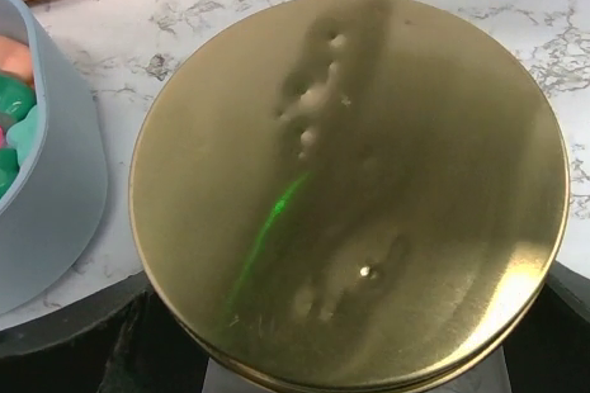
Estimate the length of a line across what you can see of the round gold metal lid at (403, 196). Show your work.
Physical size ≈ 7.8 cm
Edges: (130, 196), (567, 196)
Size in pixels = 567 - 130 = 437 px
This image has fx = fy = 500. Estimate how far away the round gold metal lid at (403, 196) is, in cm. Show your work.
Depth = focal length * physical size / size in pixels = 500 * 7.8 / 437 = 8.9 cm
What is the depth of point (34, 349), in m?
0.07
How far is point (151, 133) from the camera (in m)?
0.10
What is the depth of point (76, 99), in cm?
15.0
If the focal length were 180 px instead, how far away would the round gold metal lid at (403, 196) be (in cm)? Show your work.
Depth = focal length * physical size / size in pixels = 180 * 7.8 / 437 = 3.2 cm
